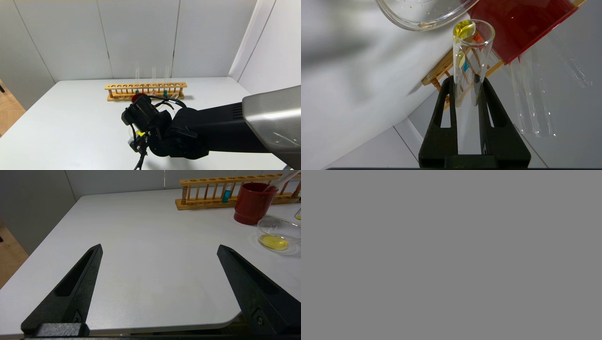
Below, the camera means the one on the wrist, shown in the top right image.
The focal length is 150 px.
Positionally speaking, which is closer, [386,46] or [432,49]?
[386,46]

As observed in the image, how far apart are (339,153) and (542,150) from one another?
610 mm

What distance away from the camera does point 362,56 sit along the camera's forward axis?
142 millimetres

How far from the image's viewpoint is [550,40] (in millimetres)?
407

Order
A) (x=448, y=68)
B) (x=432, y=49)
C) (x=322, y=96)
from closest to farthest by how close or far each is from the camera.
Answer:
(x=322, y=96) → (x=432, y=49) → (x=448, y=68)

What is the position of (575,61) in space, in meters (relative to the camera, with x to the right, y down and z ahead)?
(0.320, -0.067, 0.394)

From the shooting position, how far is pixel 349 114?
0.23 m

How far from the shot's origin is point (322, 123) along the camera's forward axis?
0.20 metres

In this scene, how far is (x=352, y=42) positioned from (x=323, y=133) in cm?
19.0

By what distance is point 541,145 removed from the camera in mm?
481

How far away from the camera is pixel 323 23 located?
0.09m

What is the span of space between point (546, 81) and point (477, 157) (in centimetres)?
44.6

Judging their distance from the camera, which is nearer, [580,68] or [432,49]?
[432,49]

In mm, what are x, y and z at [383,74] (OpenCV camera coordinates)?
(-91, -17, 199)

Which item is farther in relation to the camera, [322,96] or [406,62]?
[406,62]

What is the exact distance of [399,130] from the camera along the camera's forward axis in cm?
68.7

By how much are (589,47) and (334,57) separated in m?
0.51

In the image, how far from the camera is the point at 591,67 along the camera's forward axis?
38.2 cm

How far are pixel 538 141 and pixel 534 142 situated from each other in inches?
0.59

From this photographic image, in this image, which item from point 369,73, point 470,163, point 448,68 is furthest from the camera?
point 448,68

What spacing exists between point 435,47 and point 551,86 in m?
0.36

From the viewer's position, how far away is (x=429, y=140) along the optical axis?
0.09 meters

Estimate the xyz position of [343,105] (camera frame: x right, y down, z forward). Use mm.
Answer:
(-140, 23, 196)
